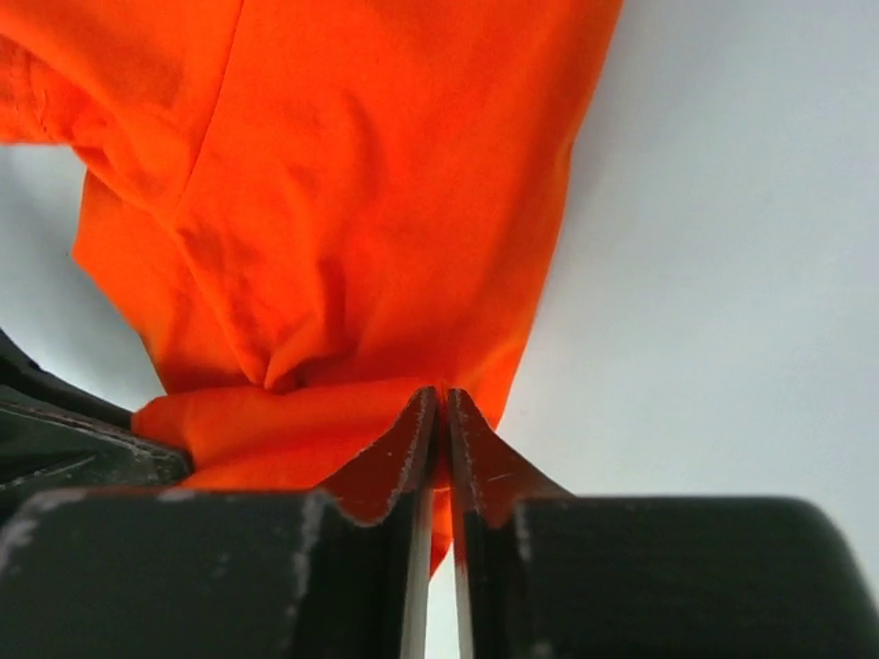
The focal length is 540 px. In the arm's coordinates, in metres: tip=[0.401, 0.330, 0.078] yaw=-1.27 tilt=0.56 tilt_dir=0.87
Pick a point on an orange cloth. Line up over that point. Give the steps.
Orange cloth: at (327, 179)
Going straight down, the gripper lands at: (482, 334)
Error right in the image ≈ -0.052 m
Error up in the image ≈ 0.051 m
Image right, in the arm's axes = (cos(yaw), sin(yaw)) = (cos(-1.27), sin(-1.27)) = (0.296, -0.955)
Image up, in the arm's axes = (-sin(yaw), cos(yaw)) = (0.955, 0.296)
Move = error right * image right + error up * image up = -0.052 * (0.296, -0.955) + 0.051 * (0.955, 0.296) = (0.033, 0.065) m
New position = tip + move = (0.401, 0.330) + (0.033, 0.065) = (0.434, 0.395) m
Length of the move = sqrt(0.033^2 + 0.065^2) = 0.073 m
Lined up before moving (within 0.02 m)? 0.073 >= 0.02, so no
